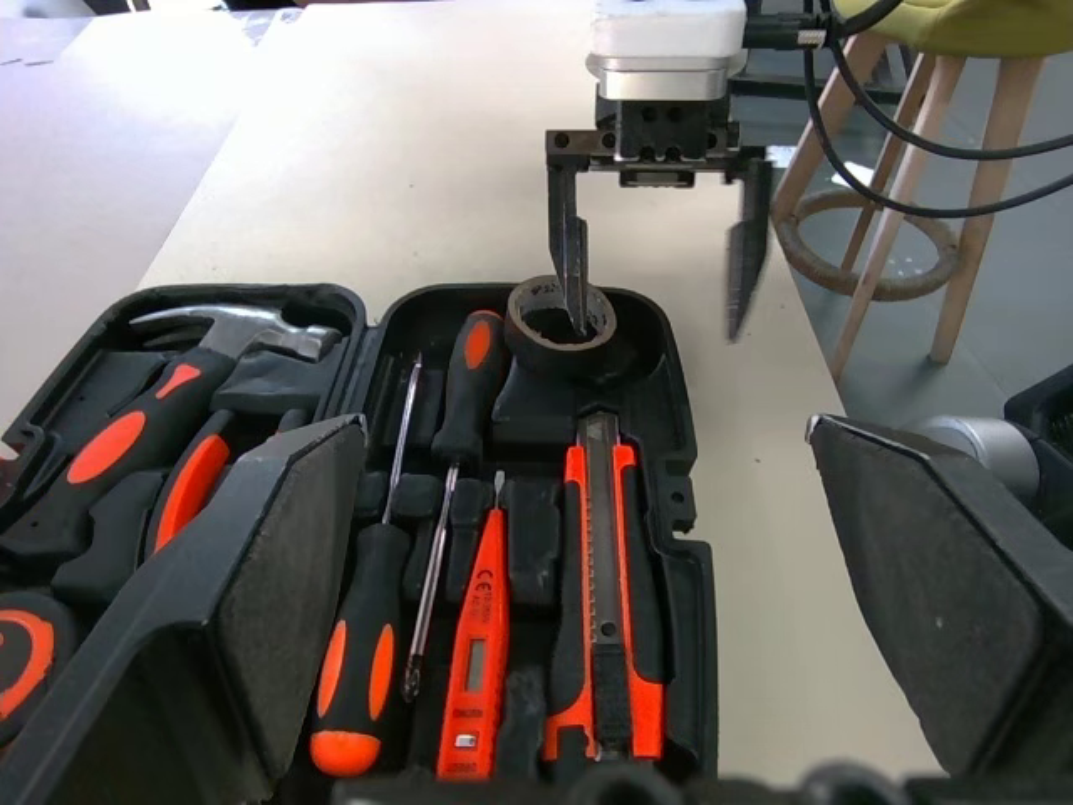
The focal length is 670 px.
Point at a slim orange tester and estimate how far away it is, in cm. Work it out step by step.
Pixel: (478, 644)
Endpoints: (458, 624), (508, 631)
Size in the image = sqrt((508 - 458)^2 + (631 - 624)^2) = 50 px
True size ≈ 1.7 cm
Distance = focal length * true size / size in the image = 670 * 1.7 / 50 = 22.8 cm
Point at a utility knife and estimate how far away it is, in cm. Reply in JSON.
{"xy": [607, 587], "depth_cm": 22.6}
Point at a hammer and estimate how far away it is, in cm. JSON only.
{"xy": [228, 331], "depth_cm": 31.9}
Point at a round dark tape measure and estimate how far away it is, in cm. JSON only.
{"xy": [562, 327], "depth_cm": 30.6}
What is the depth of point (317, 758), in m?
0.194
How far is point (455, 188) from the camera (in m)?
0.437
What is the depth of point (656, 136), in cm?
24.8
